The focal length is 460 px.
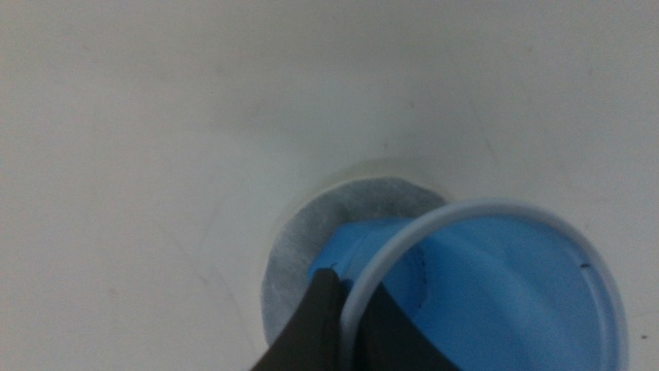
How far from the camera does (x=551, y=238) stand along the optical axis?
0.19m

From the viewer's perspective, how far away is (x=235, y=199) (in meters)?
0.17

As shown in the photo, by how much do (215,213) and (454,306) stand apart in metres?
0.09

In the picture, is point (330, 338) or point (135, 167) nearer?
point (330, 338)

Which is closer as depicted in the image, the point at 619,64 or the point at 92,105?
the point at 92,105

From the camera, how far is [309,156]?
178 mm

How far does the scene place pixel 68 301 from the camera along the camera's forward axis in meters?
0.16

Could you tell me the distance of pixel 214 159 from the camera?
17.3 centimetres

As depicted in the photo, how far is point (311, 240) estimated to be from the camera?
17.7 centimetres

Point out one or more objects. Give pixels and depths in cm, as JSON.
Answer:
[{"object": "cup", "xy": [484, 294], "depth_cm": 16.6}, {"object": "mat", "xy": [308, 232], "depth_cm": 17.7}]

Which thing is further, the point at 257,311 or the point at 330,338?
the point at 257,311

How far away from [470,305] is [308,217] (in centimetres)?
6.7

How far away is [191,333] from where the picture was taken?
0.17 metres

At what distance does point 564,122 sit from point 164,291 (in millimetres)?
172

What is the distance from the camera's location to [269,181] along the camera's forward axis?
6.93 inches

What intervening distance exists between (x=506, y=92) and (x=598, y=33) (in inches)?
1.96

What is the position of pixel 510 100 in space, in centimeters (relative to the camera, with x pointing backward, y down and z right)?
(-19.2, -3.6, 7.2)

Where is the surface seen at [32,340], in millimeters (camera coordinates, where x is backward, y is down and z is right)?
(-162, 53, -105)
